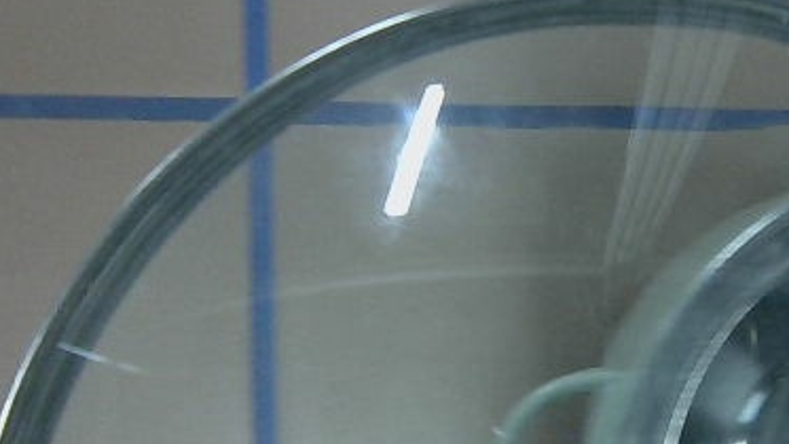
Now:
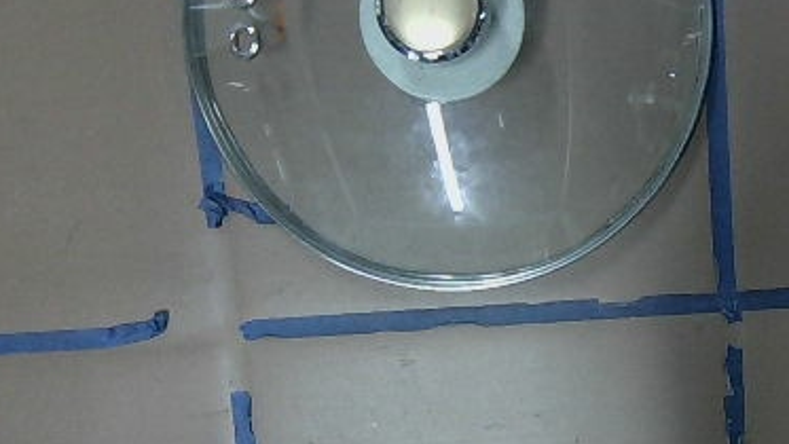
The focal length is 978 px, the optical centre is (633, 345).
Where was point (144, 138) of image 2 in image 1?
out of view
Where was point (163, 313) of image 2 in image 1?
out of view
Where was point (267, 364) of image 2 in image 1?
out of view
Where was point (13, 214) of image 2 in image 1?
out of view
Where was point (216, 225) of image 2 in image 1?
out of view
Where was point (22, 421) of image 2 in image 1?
out of view
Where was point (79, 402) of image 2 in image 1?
out of view
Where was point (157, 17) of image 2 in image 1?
out of view
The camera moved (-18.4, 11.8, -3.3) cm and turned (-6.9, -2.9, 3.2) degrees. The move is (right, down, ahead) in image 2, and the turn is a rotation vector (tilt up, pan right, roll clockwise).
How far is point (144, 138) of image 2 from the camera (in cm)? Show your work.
In image 1: out of view, so can't triangulate
Depth ≈ 45.3 cm
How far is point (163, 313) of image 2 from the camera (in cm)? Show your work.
In image 1: out of view, so can't triangulate
Depth ≈ 46.4 cm
